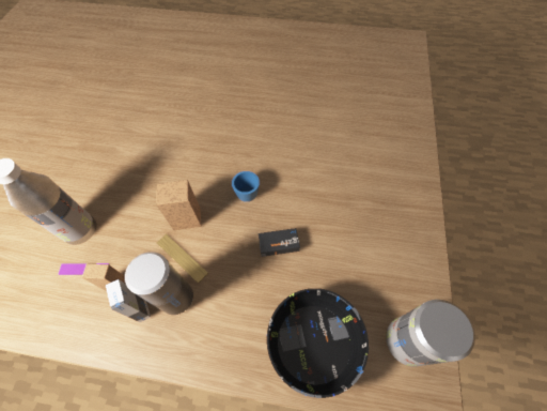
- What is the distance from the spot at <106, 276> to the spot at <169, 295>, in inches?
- 4 inches
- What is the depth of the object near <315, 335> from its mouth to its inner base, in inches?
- 2 inches
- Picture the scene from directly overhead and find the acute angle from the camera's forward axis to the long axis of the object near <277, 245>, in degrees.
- 83°
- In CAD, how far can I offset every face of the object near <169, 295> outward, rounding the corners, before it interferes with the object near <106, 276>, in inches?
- 2 inches
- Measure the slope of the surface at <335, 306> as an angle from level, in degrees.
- 74°
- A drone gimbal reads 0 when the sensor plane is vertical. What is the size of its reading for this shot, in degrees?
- 61°
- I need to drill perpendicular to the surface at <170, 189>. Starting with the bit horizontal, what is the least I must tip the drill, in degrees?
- 90°
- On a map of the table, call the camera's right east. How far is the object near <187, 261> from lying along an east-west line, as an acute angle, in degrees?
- 41°
